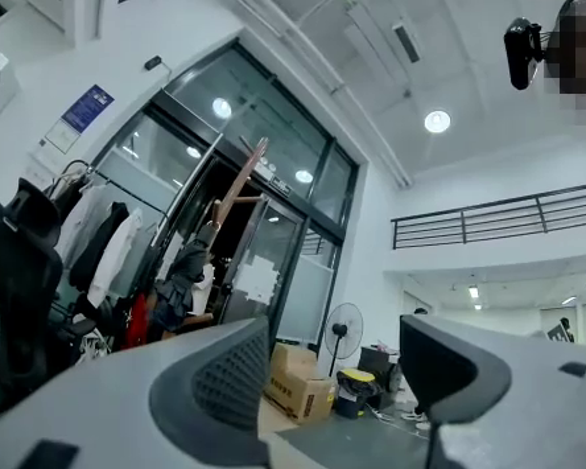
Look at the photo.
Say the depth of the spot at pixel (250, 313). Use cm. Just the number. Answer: 230.5
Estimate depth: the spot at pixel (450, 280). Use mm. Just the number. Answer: 3844
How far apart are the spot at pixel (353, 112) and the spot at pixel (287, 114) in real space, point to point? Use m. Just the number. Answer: 1.252
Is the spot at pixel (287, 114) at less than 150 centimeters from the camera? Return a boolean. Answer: False
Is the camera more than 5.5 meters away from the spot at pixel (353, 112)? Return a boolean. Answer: False
